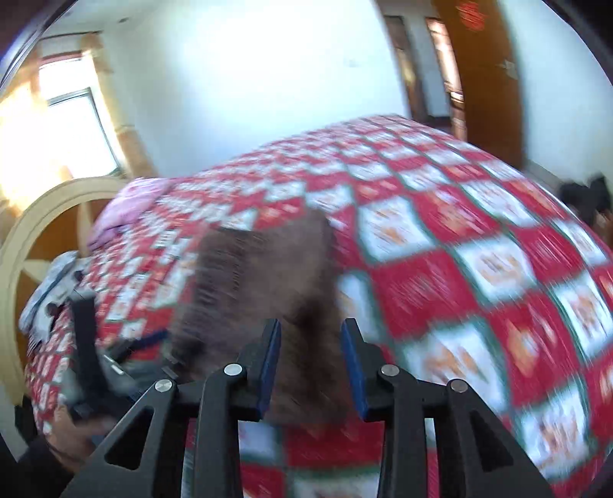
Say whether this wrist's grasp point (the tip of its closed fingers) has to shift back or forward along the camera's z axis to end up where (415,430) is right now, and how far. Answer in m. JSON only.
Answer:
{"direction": "back", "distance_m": 0.081}

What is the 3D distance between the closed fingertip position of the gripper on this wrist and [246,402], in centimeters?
6.8

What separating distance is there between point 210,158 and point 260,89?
837 millimetres

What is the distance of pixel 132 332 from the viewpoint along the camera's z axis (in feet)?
1.007

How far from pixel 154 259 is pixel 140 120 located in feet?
7.569

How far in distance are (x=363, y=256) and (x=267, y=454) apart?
0.225m

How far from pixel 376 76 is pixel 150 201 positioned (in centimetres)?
210.2

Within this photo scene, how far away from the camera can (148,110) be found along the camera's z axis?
160.0cm

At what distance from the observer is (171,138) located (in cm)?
184.1

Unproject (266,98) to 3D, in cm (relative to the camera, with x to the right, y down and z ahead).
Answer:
(-39.0, -149.7, 172.3)

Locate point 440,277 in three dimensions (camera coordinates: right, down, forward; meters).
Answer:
(0.130, 0.013, 0.207)

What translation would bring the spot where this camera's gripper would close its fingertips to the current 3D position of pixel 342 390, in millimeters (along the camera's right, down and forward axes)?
(22, 51, 16)

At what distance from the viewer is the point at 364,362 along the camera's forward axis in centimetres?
8.1

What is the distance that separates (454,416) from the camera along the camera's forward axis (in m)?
0.050

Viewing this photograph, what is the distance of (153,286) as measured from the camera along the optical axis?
0.397 meters

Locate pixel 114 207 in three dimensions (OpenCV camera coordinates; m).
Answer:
(-1.154, -0.332, 1.011)

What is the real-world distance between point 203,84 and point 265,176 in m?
1.887

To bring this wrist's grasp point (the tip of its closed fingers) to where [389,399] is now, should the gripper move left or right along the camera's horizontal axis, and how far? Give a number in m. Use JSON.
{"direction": "right", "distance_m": 0.025}

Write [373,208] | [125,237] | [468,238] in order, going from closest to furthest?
[468,238]
[373,208]
[125,237]

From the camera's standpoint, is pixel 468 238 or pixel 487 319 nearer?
pixel 487 319

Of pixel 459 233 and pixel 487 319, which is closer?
pixel 487 319

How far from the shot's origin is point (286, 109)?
1.804m

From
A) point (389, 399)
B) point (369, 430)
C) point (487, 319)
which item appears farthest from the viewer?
point (487, 319)

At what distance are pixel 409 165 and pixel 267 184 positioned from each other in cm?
35.4

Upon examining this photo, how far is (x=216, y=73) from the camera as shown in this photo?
150.9 cm

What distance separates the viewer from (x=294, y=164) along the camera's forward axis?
665 millimetres

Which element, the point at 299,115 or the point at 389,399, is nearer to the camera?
the point at 389,399
